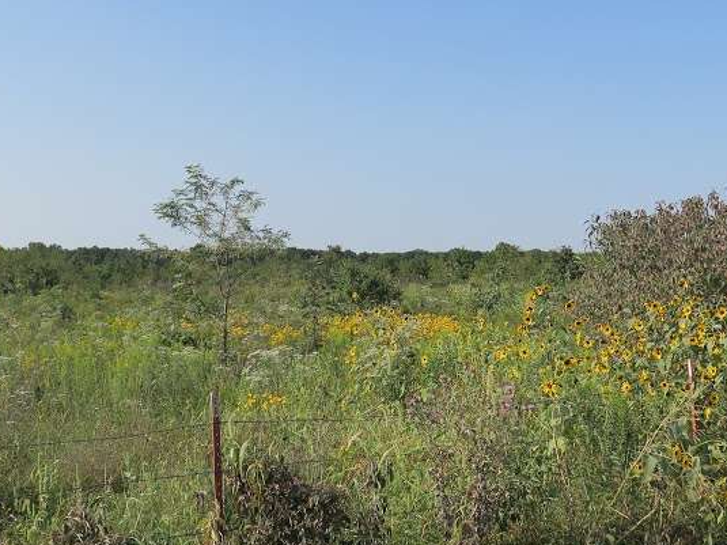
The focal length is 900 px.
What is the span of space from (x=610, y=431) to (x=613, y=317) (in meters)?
3.75

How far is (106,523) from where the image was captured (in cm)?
386

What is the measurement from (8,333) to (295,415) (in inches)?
269

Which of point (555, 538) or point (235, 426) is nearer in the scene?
point (555, 538)

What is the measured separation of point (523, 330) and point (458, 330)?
137 inches

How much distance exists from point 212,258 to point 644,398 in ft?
21.5

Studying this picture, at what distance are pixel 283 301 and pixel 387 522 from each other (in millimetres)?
14705

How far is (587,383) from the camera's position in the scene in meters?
5.71

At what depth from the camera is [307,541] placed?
12.3 feet

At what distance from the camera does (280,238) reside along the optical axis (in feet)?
36.1

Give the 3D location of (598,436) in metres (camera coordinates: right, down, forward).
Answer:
(1.30, 0.91, 5.07)

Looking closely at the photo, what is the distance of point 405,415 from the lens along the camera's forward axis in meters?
5.87

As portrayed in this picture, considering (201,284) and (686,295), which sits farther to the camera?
(201,284)

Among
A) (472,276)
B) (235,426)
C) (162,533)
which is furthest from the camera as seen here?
(472,276)

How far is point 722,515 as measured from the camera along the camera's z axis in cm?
467

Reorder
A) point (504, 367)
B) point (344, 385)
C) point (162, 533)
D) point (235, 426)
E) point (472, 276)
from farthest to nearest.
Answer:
point (472, 276) > point (344, 385) > point (504, 367) > point (235, 426) > point (162, 533)

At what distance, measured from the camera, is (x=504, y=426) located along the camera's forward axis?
15.6ft

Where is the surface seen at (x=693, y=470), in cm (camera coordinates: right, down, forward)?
(170, 103, 475)

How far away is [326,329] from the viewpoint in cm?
1233

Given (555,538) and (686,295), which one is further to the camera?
(686,295)

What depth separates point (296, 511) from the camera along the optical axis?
12.4 ft

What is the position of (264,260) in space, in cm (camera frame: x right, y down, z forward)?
(-126, -15, 1131)

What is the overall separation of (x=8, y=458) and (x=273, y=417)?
1715 mm
